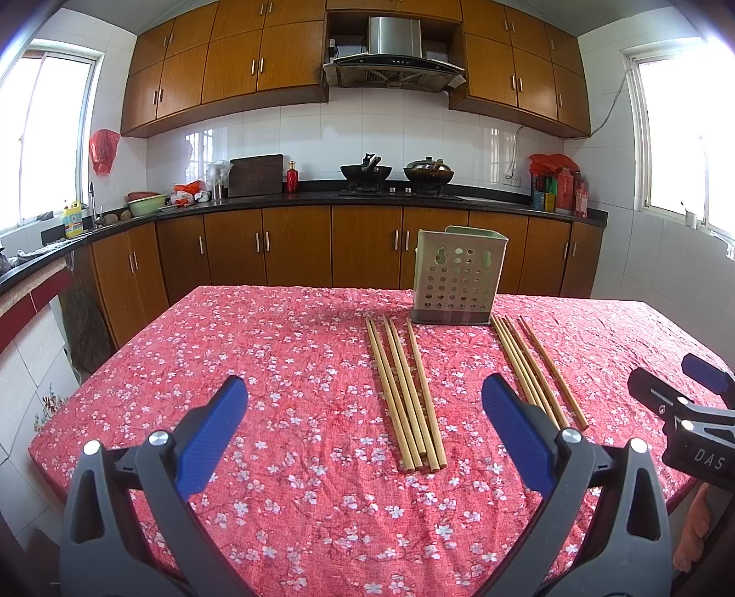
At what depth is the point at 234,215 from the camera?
135.5 cm

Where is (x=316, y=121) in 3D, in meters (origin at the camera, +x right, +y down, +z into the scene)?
(-0.344, -1.237, 1.657)

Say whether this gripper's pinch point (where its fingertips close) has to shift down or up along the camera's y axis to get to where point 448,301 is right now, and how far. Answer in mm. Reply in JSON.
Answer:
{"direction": "up", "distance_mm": 33}

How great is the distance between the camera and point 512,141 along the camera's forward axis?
1724 mm

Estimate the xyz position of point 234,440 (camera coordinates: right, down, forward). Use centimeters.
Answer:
(-11.4, 12.2, 20.3)

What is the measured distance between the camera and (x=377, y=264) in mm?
1509

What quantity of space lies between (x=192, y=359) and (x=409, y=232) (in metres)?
1.298

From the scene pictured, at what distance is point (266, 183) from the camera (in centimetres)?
174.5

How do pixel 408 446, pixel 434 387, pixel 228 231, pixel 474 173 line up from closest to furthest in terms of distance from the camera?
pixel 408 446 < pixel 434 387 < pixel 228 231 < pixel 474 173

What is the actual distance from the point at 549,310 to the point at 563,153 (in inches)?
87.79

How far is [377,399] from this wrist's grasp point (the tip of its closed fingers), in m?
0.152

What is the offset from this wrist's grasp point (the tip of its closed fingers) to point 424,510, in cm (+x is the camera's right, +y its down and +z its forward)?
(4.1, 11.2, 2.3)

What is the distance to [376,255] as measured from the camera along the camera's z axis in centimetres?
148.8

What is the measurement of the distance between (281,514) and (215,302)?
1.342 feet

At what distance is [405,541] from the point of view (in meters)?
0.131

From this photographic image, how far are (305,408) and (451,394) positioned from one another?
0.148m

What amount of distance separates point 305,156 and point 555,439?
2036 millimetres

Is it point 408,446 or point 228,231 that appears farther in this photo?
point 228,231

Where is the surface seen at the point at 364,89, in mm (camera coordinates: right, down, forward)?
(-17, -1470, 1579)

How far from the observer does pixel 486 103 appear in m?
1.363

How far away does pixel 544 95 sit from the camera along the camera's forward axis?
1.265 m

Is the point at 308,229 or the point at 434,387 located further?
the point at 308,229

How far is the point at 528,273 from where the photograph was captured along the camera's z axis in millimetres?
1558

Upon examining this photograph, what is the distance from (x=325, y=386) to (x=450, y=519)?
18.0 cm

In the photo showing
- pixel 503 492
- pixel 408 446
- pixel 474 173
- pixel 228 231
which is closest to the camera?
pixel 503 492

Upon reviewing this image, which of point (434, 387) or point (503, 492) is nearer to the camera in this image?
point (503, 492)

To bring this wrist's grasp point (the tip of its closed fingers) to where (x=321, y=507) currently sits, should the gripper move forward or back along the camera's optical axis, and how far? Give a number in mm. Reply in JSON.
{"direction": "forward", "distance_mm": 25}
